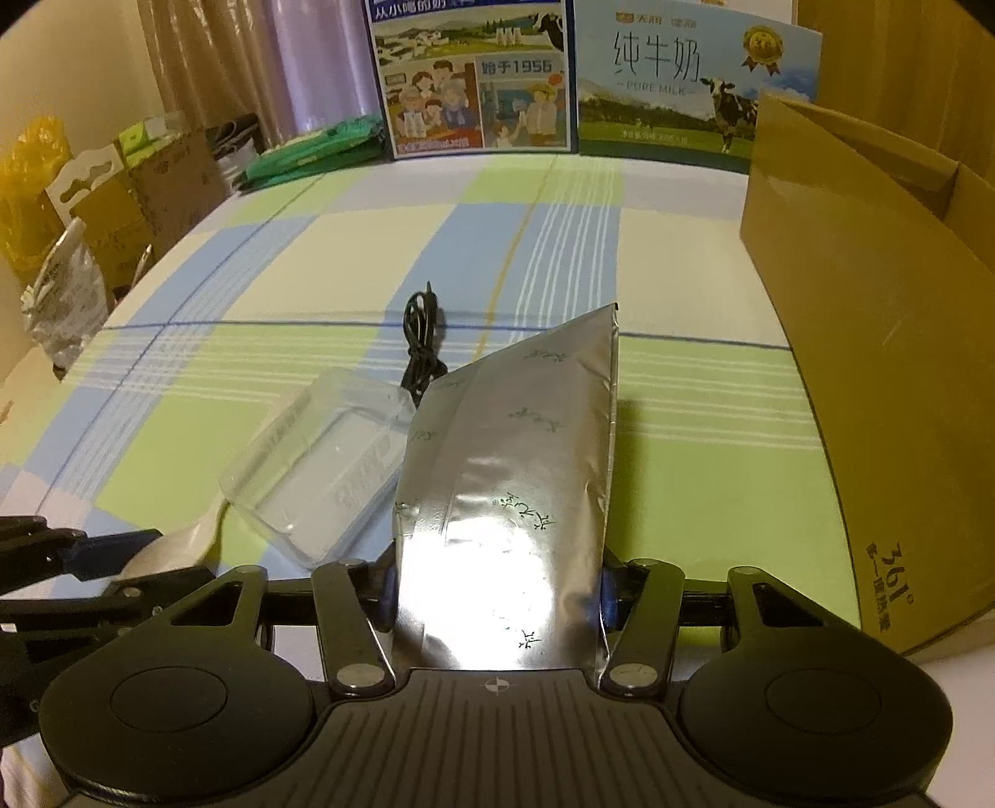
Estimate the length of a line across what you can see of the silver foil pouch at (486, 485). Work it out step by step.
Actual span ≈ 5.5 cm
Opposite edges: (399, 481), (609, 491)
Span in pixels = sqrt((609 - 399)^2 + (491 - 481)^2) = 210 px
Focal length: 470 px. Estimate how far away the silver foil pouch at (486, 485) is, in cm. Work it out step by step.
Distance from the camera = focal length * actual span / span in pixels = 470 * 5.5 / 210 = 12.3 cm
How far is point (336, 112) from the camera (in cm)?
122.9
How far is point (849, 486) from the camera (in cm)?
16.5
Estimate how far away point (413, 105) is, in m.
0.44
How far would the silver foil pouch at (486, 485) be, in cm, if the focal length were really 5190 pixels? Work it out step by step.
Distance from the camera = focal length * actual span / span in pixels = 5190 * 5.5 / 210 = 135.9 cm
